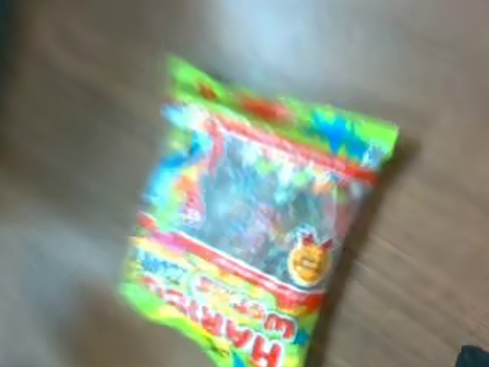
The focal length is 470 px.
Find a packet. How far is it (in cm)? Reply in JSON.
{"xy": [273, 160], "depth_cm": 25.9}
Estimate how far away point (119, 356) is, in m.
0.372
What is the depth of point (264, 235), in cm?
26.5
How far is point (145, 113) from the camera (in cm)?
34.2
